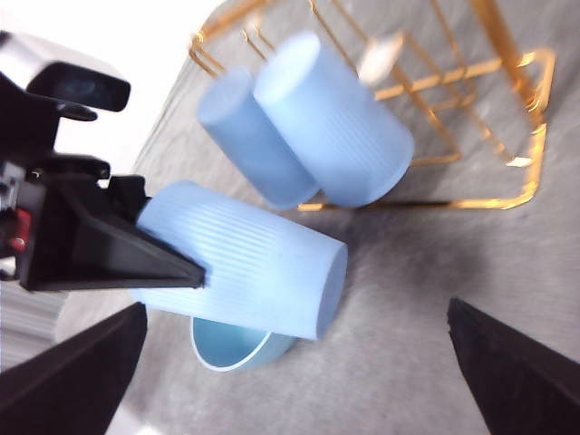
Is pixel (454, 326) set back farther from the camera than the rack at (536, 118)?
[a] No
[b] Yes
[a]

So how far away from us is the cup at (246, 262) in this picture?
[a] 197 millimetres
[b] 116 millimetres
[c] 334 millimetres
[a]

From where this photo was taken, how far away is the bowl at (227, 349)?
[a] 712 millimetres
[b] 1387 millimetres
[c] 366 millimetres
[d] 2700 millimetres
[c]

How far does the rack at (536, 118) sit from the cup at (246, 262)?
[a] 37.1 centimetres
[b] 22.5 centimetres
[b]

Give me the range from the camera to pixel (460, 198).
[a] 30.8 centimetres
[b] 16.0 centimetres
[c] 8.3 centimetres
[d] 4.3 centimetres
[a]

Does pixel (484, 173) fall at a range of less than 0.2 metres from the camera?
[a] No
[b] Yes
[a]

